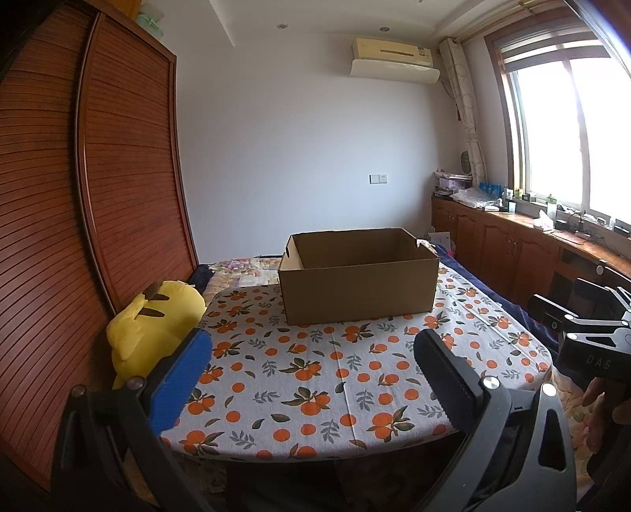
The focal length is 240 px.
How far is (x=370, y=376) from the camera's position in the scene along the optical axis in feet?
1.09

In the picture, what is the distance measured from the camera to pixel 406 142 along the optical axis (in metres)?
2.03

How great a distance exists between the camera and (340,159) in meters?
2.07

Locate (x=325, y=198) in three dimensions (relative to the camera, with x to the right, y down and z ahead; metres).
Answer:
(0.103, -0.579, 2.187)

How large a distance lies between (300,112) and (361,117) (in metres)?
0.56

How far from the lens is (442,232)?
6.750 feet

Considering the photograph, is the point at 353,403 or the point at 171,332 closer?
the point at 353,403

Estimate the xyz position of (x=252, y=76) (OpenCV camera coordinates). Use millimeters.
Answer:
(-561, -1699, 1705)

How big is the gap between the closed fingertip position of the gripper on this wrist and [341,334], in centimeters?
32.2

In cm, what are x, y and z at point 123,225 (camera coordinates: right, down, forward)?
(-68.6, -12.8, 66.7)

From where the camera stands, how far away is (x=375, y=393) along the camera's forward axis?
0.30 meters

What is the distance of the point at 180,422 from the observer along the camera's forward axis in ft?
0.81

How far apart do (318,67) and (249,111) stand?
0.78m

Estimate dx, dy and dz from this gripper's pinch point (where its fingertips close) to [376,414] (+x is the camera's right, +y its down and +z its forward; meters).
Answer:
(0.081, 0.166, 0.133)

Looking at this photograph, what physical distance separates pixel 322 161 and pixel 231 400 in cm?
209.2

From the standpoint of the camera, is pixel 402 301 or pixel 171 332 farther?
pixel 171 332

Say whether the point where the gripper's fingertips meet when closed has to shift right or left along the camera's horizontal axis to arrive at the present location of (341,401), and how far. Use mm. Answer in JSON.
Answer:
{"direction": "right", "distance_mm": 38}

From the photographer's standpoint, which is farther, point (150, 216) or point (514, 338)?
point (150, 216)

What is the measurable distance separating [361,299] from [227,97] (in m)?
2.24

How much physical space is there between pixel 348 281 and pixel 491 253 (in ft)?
5.31

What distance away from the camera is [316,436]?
241mm

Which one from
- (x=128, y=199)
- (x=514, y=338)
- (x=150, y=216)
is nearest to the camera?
(x=514, y=338)

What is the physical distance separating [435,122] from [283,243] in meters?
2.01

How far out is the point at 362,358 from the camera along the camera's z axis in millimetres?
369

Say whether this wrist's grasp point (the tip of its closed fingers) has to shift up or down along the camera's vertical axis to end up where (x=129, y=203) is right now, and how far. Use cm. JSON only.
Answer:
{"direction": "up", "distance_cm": 25.5}

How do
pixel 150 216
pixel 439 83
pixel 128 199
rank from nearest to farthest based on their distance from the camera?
pixel 128 199 < pixel 150 216 < pixel 439 83

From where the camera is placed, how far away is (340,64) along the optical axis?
1711mm
